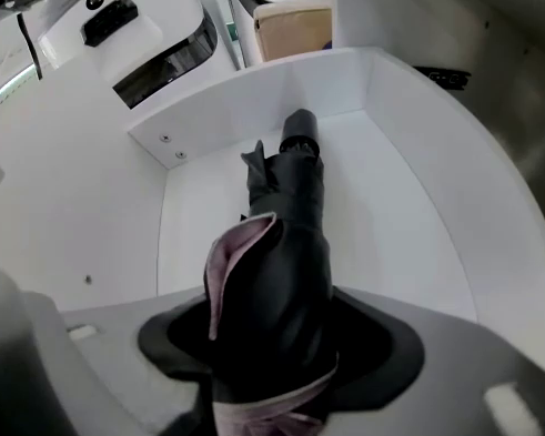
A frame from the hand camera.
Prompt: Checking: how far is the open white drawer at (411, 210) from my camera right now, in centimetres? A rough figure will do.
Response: about 12 centimetres

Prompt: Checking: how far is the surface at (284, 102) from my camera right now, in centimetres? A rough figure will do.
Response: about 16 centimetres

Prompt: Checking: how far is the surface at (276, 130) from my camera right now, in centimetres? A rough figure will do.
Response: about 19 centimetres

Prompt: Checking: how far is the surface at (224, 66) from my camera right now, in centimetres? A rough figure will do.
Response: about 37 centimetres

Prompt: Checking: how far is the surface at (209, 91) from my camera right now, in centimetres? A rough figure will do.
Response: about 13 centimetres

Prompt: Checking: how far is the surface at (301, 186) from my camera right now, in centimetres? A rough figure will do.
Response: about 11 centimetres

